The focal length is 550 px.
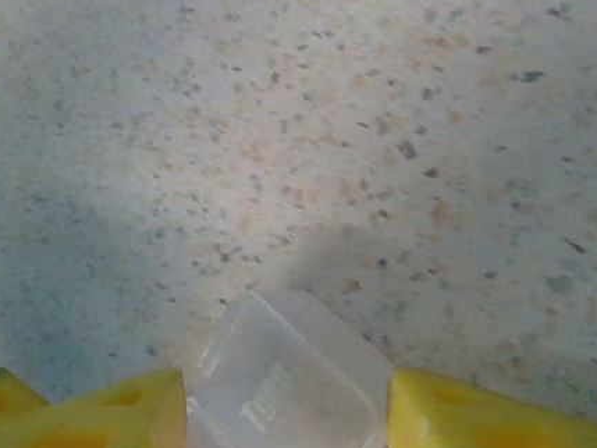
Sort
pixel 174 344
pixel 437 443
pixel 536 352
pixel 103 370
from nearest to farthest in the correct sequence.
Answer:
pixel 437 443
pixel 536 352
pixel 174 344
pixel 103 370

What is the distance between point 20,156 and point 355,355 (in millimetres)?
184

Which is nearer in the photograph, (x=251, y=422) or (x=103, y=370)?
(x=251, y=422)

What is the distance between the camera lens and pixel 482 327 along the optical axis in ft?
0.350

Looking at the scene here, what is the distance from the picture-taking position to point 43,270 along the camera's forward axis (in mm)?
207

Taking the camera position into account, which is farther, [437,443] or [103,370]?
[103,370]

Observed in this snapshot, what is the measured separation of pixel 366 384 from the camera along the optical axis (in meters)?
0.102

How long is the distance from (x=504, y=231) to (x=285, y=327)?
0.046 meters

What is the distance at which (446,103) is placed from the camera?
4.49 inches

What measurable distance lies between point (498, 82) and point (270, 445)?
8.4cm

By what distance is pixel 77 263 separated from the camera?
0.193 meters

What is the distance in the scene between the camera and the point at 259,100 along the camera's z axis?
146mm

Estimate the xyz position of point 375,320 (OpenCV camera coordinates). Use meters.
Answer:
(0.016, 0.021, 0.120)

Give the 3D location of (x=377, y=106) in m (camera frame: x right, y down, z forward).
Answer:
(0.018, -0.027, 0.124)

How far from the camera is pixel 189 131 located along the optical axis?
0.532 ft

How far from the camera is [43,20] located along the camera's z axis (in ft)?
0.739

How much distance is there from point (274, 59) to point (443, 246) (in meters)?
0.068

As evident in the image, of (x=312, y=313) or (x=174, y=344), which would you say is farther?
(x=174, y=344)

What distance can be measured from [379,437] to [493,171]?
0.178 ft

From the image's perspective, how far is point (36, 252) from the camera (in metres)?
0.211

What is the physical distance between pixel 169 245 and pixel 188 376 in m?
0.038

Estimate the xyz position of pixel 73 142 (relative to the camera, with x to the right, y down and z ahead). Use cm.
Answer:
(-8.6, -3.1, 20.2)

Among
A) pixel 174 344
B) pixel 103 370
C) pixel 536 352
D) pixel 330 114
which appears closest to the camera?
pixel 536 352
